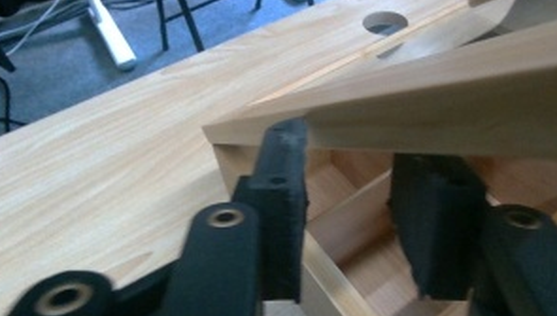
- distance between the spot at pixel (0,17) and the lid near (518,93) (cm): 219.3
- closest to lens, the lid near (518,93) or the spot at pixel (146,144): lid near (518,93)
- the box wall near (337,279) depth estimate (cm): 18.0
